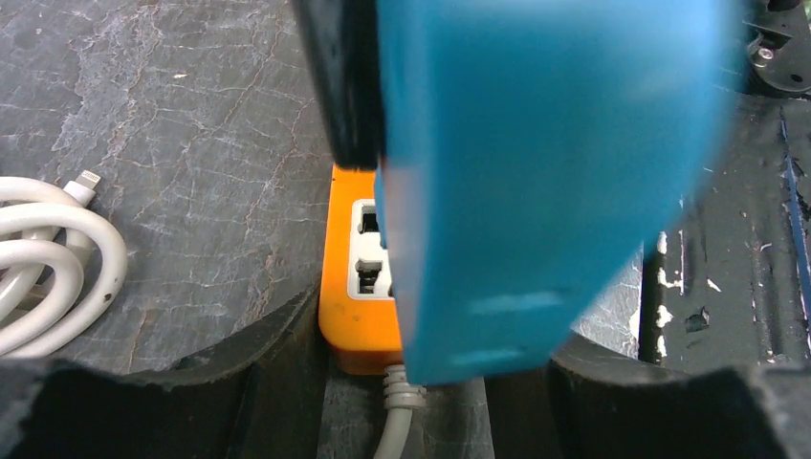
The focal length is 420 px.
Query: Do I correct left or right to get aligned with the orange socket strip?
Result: left
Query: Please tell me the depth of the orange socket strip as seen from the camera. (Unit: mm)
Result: 117
